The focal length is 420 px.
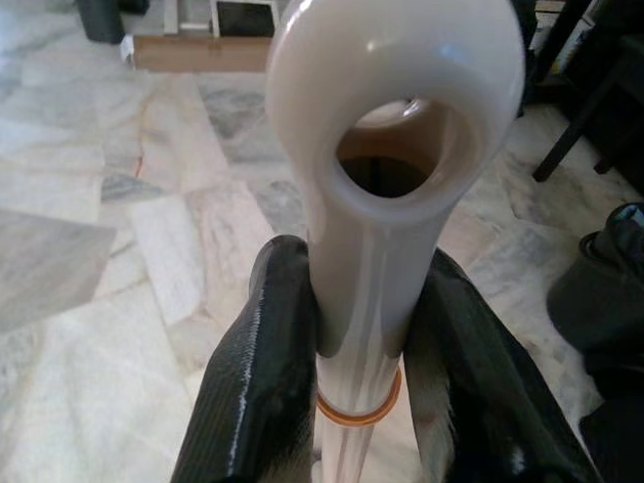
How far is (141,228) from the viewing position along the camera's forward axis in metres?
0.985

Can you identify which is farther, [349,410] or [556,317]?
[556,317]

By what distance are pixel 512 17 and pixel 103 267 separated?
99.7cm

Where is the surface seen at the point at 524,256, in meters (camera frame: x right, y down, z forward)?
(0.542, 0.041, 1.100)

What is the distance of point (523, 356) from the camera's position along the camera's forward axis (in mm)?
63

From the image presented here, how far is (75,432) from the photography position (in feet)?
2.388

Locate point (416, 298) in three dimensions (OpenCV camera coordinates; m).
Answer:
(0.017, 0.010, 0.075)

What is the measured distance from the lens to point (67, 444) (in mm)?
716

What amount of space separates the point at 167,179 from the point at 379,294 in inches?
43.46

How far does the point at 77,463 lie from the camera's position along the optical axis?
2.301ft

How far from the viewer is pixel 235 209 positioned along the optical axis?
105.6 centimetres

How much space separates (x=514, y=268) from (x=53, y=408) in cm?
105.7

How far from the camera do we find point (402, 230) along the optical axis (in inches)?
2.39

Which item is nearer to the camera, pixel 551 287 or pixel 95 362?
pixel 95 362

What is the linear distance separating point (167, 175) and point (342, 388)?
109.0 centimetres

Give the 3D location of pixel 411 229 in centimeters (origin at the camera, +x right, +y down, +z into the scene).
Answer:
(1.3, -0.2, 6.1)

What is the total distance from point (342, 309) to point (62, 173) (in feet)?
3.895

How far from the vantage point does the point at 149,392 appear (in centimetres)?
78.1

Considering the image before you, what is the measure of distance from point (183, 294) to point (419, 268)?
0.899 m

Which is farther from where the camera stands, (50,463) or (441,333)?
(50,463)

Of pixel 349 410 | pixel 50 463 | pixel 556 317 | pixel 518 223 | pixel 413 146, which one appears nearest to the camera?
pixel 413 146

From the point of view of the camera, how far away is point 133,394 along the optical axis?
77.5cm

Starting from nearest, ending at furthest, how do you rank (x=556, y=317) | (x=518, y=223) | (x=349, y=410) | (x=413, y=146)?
(x=413, y=146), (x=349, y=410), (x=556, y=317), (x=518, y=223)
